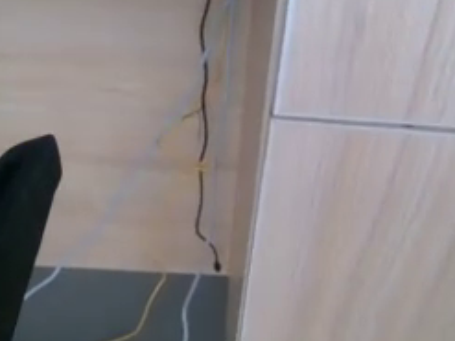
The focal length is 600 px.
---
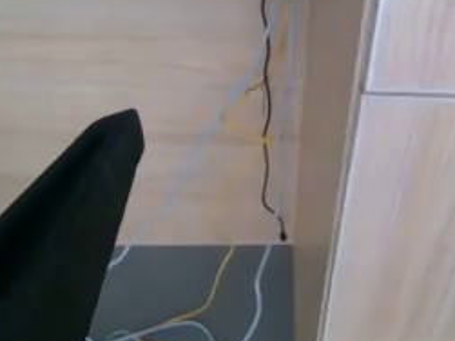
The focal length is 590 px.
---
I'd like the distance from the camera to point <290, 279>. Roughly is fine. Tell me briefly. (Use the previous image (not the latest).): In camera coordinates, point <290, 279> has a depth of 0.54m.
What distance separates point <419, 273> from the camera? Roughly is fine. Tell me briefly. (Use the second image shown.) Along the camera's viewing axis, point <419, 273> is 0.55m out.
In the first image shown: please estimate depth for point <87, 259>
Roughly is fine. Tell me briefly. The photo places point <87, 259> at a depth of 1.29m.
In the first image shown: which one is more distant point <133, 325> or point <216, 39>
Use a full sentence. From the camera's viewpoint, the farther of point <133, 325> and point <216, 39> is point <133, 325>.
